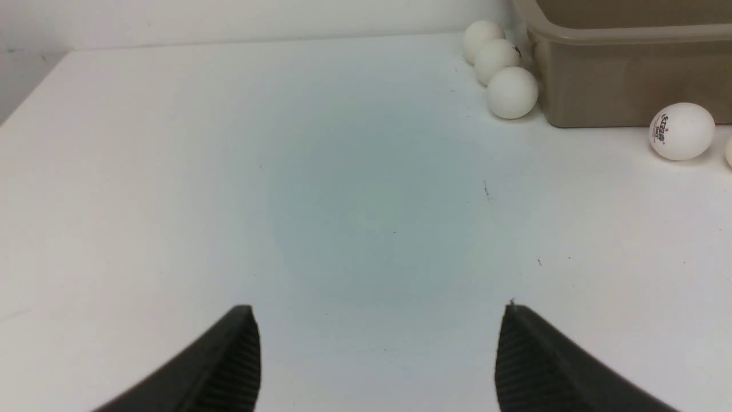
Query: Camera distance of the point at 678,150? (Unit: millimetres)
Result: 375
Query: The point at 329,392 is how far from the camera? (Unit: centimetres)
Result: 26
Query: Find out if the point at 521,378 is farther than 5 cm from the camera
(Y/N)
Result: Y
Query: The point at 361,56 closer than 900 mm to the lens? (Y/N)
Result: Y
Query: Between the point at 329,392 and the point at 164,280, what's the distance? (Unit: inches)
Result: 5
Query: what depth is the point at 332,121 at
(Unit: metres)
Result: 0.45
